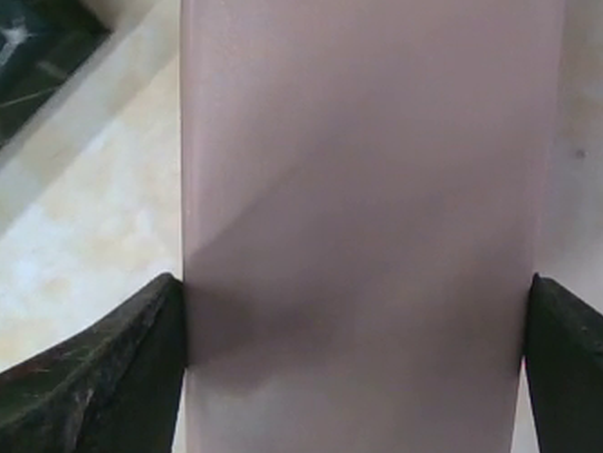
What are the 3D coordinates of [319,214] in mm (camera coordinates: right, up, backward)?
(4, 2, -133)

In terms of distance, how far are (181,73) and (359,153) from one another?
0.116 feet

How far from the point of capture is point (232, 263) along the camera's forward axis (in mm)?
137

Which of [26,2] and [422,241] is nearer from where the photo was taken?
[422,241]

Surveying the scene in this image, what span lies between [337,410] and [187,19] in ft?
0.26

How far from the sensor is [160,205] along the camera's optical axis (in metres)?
0.21

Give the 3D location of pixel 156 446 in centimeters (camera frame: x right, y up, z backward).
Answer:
(-2.3, -3.5, -11.7)

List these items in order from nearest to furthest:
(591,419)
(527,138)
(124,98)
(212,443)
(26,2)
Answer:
(591,419)
(527,138)
(212,443)
(26,2)
(124,98)

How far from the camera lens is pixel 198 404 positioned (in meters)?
0.14

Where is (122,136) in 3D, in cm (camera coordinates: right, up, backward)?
(-5.0, 2.6, -20.8)

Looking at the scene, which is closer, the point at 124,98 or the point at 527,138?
the point at 527,138

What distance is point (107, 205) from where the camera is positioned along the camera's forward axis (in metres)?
0.21

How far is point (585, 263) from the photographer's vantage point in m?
0.19

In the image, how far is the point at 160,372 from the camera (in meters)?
0.12

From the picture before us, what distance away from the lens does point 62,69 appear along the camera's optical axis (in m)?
0.19

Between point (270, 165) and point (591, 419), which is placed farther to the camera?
point (270, 165)

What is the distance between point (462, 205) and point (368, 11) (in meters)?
0.04

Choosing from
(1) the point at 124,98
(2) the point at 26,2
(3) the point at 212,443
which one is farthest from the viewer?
(1) the point at 124,98

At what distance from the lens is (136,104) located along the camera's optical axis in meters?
0.20

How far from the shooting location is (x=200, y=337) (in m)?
0.14

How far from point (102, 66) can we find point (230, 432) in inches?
4.40

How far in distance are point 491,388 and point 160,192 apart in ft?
0.37

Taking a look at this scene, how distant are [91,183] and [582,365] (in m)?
0.16
